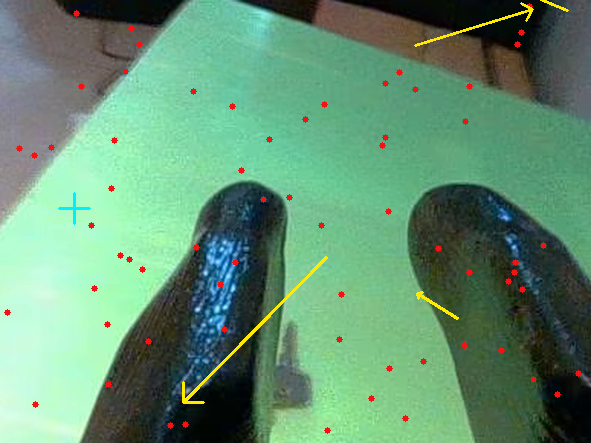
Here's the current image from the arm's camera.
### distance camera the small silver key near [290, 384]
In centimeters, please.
28.5

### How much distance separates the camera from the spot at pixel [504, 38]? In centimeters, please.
89.2

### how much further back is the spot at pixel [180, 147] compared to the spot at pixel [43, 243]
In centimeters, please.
7.9

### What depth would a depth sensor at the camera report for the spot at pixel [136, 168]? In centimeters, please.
36.5

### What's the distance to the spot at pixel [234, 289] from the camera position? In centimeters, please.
7.0

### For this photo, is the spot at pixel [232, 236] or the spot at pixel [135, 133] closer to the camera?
spot at pixel [232, 236]

